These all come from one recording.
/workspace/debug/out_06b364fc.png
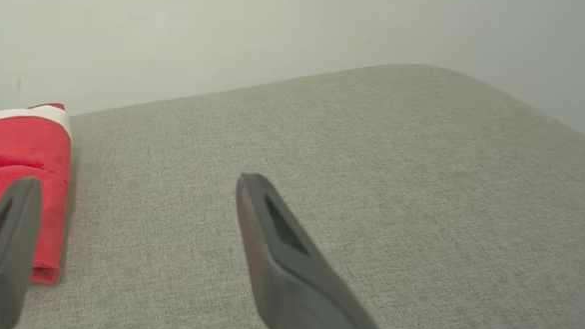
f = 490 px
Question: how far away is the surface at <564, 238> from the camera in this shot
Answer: 30.5 centimeters.

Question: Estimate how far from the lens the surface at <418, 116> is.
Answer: 43.5 centimeters.

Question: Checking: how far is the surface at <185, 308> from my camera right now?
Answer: 24.2 centimeters.

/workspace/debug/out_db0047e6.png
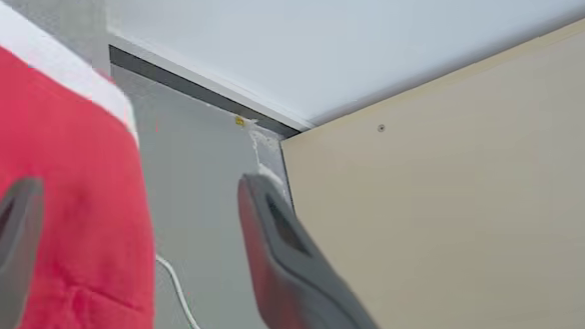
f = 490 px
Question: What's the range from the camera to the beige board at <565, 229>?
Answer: 80.9 centimeters.

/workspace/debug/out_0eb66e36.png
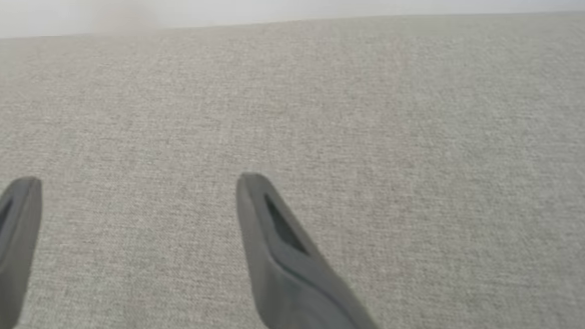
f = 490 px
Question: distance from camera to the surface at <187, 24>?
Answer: 55.8 centimeters.

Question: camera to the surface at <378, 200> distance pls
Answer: 20.2 centimeters.

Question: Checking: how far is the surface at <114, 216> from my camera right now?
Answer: 19.1 centimeters.

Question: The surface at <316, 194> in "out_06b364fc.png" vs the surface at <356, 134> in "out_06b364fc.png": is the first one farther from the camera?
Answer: Nope.

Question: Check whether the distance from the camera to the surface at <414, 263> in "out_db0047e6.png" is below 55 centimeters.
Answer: Nope.

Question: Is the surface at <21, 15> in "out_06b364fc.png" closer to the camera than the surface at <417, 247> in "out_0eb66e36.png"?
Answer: Nope.

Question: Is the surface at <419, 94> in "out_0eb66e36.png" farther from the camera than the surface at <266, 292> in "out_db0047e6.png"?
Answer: Yep.

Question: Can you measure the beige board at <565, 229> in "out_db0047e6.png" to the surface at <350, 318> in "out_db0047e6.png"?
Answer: 82.4 centimeters.

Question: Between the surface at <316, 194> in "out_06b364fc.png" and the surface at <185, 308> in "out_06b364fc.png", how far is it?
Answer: 12.1 centimeters.

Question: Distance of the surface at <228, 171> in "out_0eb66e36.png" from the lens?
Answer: 21.4 centimeters.

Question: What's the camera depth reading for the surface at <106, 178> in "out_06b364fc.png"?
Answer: 34.1 centimeters.

